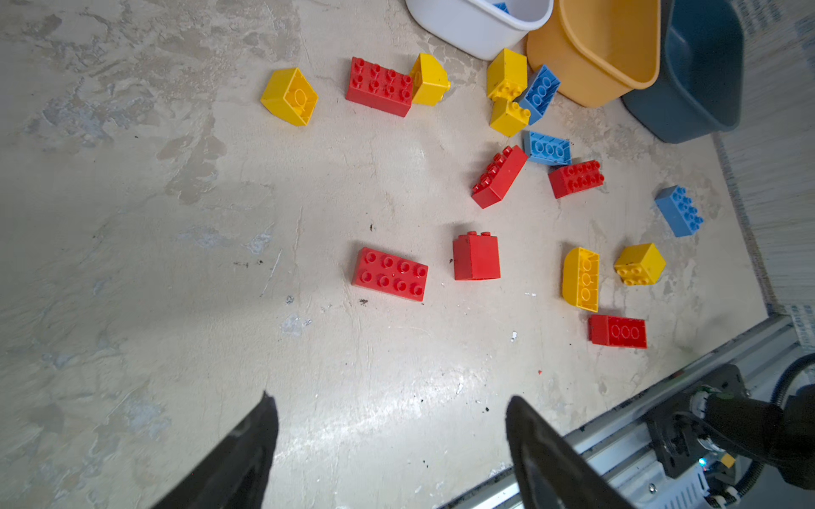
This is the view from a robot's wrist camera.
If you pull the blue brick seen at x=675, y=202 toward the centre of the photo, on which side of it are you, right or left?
left
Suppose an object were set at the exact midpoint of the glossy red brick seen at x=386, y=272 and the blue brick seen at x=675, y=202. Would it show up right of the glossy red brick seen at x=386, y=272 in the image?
yes
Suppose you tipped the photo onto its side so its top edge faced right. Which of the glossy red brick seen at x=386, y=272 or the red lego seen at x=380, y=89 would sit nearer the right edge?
the red lego
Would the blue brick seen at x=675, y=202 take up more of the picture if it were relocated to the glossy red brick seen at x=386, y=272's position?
yes
